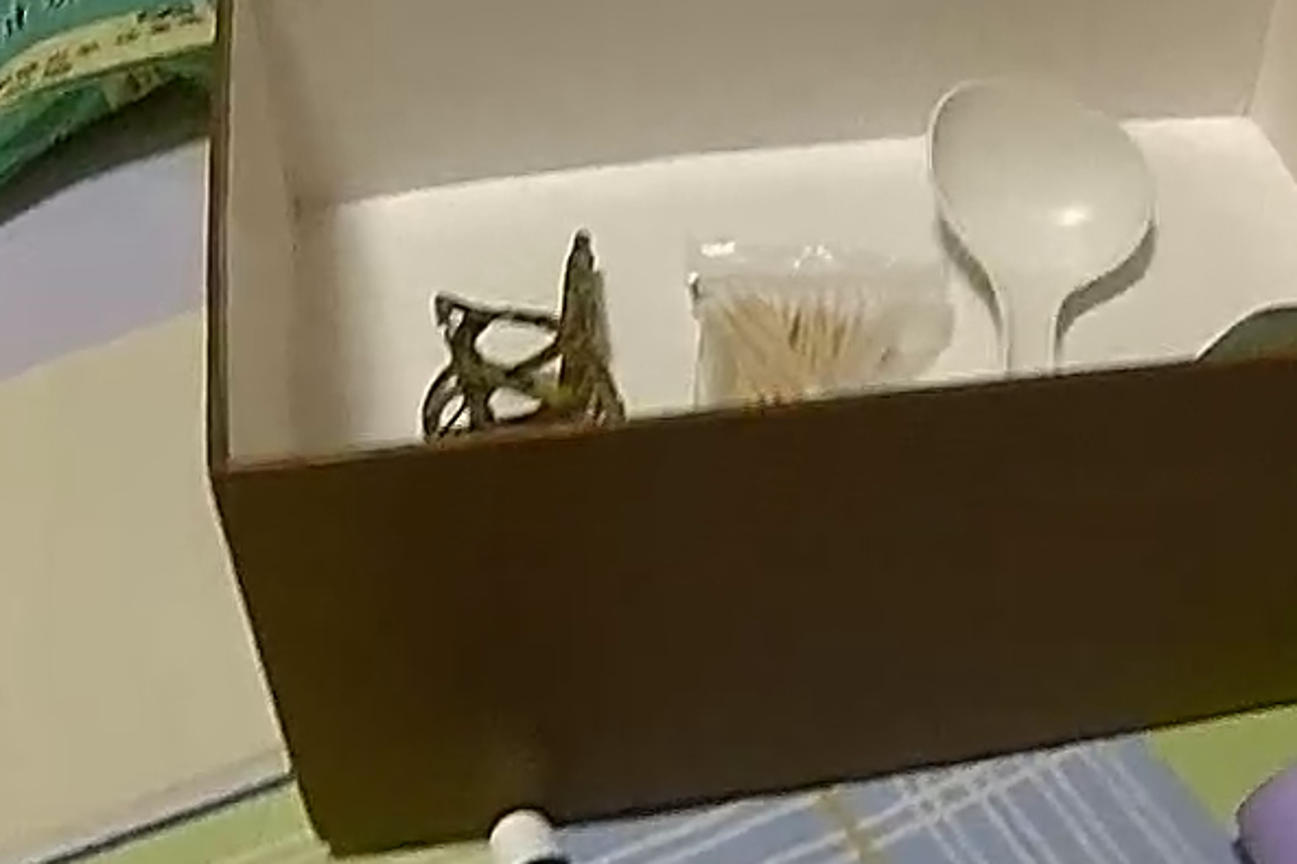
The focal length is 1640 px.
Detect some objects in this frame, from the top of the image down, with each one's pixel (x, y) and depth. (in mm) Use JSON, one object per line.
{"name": "white plastic spoon", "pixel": [1040, 191], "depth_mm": 464}
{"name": "clear plastic packet", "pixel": [808, 322], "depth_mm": 427}

